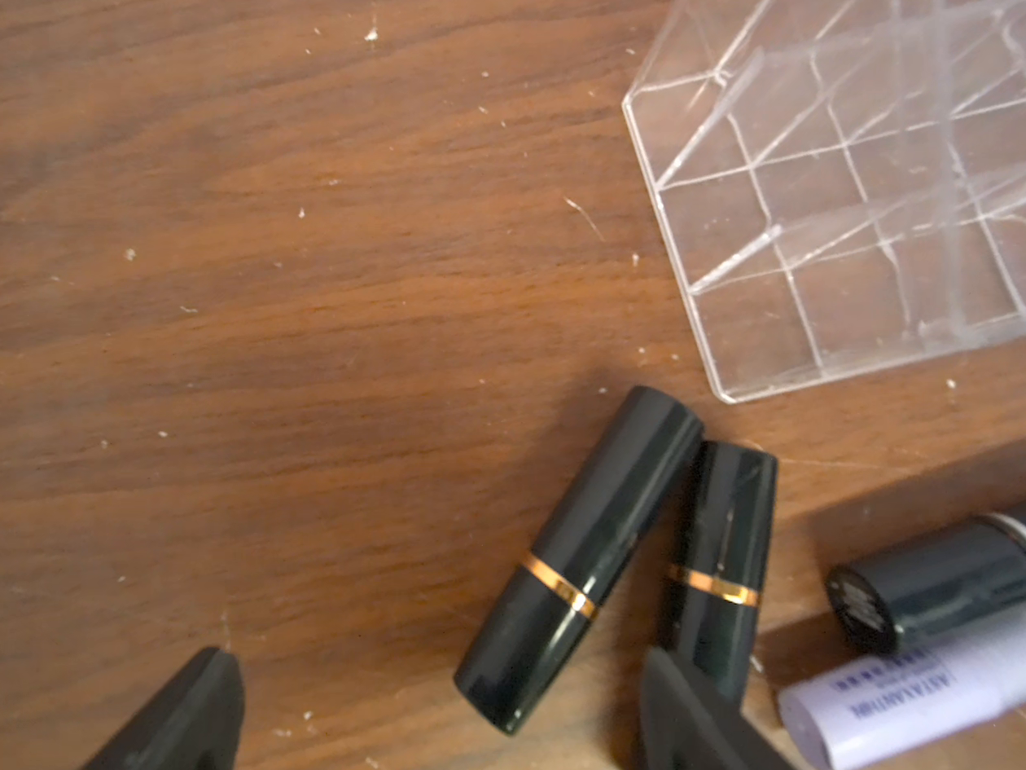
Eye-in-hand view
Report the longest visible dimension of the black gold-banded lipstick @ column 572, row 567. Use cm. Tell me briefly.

About 8.1 cm, I think.

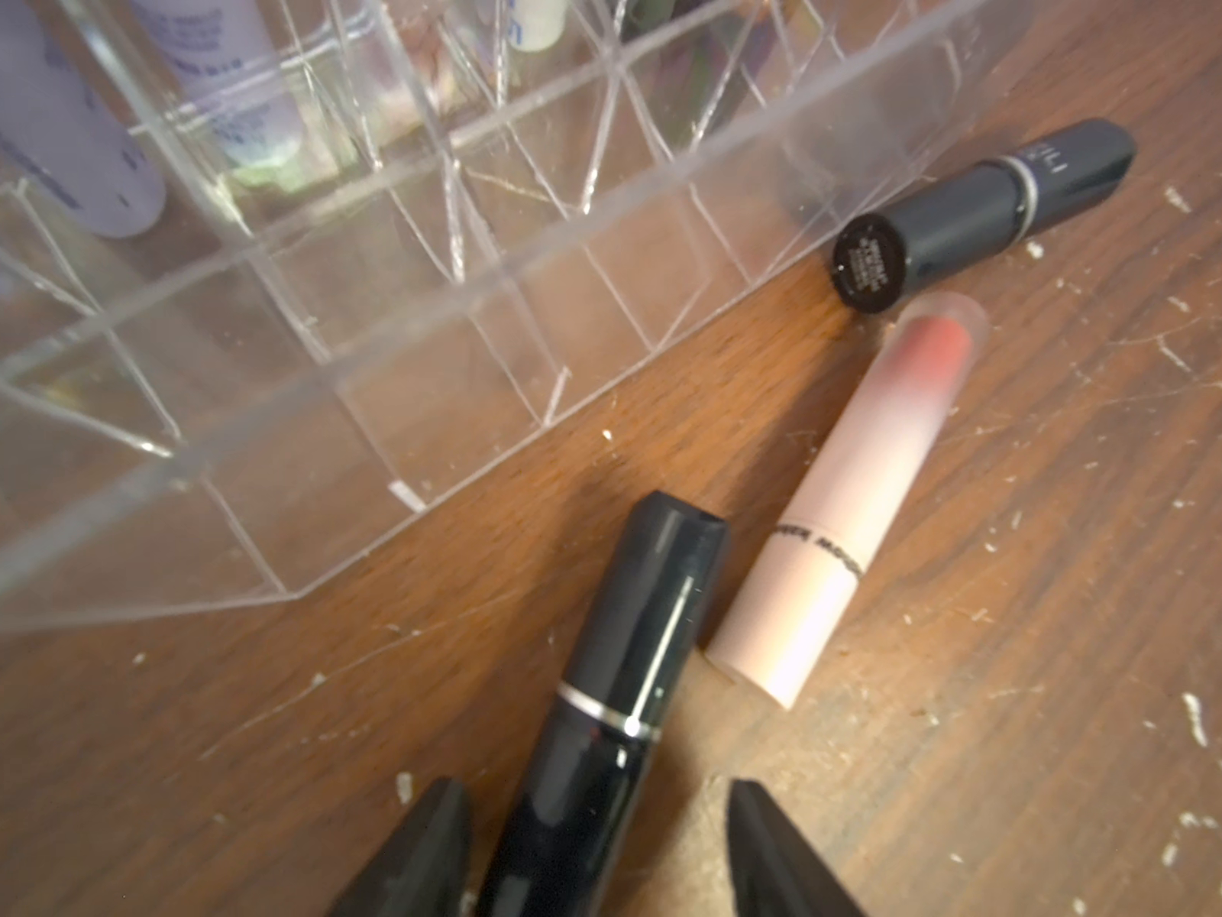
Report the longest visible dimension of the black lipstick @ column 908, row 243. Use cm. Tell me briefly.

About 8.5 cm, I think.

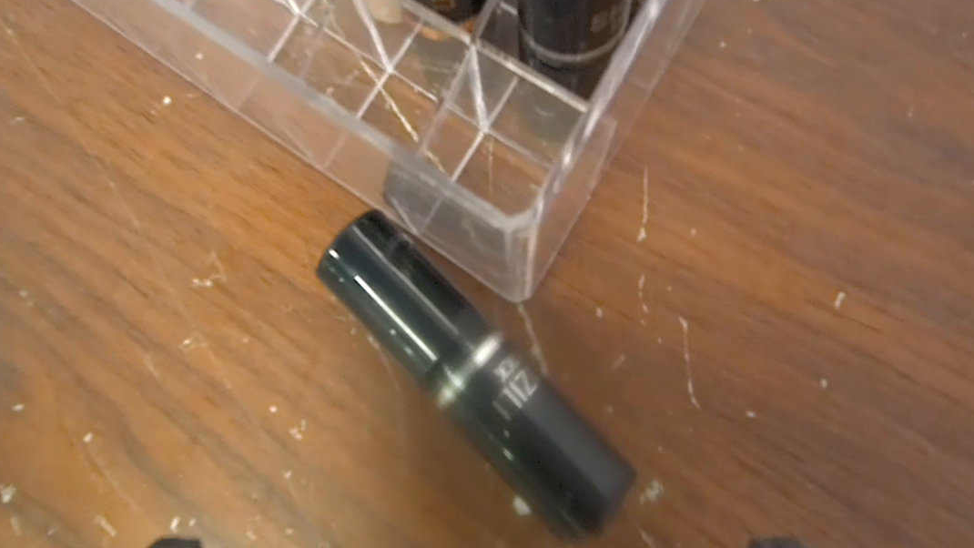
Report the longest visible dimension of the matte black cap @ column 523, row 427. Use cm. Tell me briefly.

About 7.9 cm, I think.

